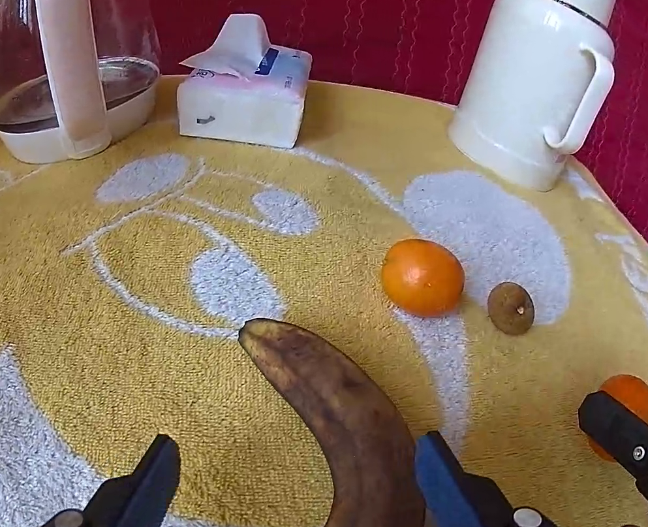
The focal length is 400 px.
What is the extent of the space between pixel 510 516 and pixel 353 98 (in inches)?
15.32

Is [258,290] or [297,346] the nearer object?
[297,346]

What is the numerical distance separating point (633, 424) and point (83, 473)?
0.683 ft

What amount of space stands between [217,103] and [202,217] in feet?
0.36

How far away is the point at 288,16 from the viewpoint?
60.6cm

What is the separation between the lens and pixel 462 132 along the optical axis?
36.2 cm

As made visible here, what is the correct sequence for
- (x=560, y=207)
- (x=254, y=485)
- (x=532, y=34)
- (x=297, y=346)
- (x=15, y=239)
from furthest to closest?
(x=560, y=207) → (x=532, y=34) → (x=15, y=239) → (x=297, y=346) → (x=254, y=485)

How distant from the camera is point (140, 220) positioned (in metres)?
0.20

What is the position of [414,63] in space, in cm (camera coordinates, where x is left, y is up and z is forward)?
(-17.0, 38.0, 67.6)

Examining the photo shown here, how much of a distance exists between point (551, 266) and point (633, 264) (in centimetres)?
14.1

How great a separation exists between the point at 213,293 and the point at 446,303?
0.363 feet

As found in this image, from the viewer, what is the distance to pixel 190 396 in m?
0.14

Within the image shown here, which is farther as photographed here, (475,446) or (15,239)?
(15,239)

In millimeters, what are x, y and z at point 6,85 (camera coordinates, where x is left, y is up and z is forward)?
(231, 149, 211)

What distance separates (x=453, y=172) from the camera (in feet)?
1.06

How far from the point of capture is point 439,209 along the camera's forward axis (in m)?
0.27

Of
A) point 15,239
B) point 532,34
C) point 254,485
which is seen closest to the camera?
point 254,485

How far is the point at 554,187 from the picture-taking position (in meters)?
0.36

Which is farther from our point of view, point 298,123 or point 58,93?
point 298,123

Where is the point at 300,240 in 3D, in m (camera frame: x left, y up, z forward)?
(0.012, 0.012, 0.213)

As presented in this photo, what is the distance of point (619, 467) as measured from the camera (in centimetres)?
15.0

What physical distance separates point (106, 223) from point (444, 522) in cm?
21.3

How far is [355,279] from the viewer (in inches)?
8.09
